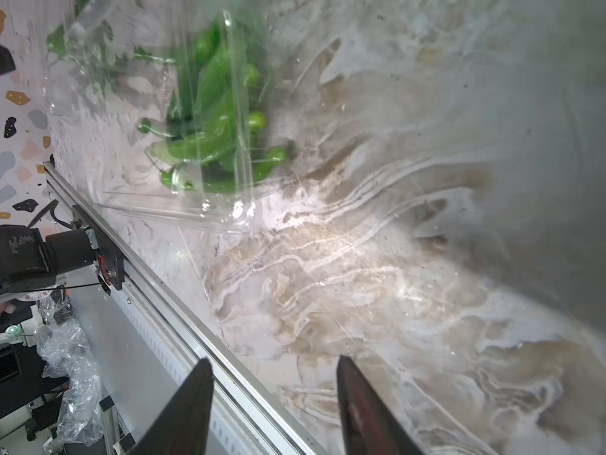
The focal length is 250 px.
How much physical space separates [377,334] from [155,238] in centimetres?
26.9

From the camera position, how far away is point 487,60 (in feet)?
0.359

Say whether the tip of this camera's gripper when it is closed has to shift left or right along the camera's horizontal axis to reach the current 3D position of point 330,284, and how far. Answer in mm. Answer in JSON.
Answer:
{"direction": "right", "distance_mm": 27}

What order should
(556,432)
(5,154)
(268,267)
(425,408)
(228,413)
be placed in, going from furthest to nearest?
(5,154)
(228,413)
(268,267)
(425,408)
(556,432)

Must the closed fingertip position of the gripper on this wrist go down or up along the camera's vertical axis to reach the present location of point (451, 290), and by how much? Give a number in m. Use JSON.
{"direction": "up", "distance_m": 0.021}

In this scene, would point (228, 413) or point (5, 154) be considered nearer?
point (228, 413)

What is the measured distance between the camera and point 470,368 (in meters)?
0.137

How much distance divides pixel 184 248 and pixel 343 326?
183 millimetres

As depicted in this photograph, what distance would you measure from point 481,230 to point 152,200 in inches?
11.93

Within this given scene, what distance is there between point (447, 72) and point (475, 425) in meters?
0.161

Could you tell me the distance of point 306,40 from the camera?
14.5 centimetres

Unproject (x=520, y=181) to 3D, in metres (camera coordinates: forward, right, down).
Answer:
(0.113, 0.086, -0.017)

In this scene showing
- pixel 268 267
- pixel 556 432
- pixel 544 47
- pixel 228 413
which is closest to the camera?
pixel 544 47

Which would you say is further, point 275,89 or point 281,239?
point 281,239

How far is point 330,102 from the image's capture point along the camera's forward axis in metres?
0.146

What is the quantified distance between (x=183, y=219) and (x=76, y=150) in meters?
0.321

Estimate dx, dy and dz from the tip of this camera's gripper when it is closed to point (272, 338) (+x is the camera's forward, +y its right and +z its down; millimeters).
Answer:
(119, -17, 37)

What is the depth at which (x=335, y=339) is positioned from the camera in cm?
17.8

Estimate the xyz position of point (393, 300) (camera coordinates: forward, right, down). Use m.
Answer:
(0.151, 0.050, 0.038)

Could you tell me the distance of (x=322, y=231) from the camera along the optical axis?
0.166m

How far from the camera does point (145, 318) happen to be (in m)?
0.357

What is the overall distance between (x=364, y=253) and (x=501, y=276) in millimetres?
60

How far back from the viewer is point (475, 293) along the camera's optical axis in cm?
12.9

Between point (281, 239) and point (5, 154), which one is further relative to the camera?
point (5, 154)

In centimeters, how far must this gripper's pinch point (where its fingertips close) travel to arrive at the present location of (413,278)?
8.6

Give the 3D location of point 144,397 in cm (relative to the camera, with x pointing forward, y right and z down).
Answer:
(44.3, -29.6, 29.3)

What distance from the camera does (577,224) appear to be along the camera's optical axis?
107 mm
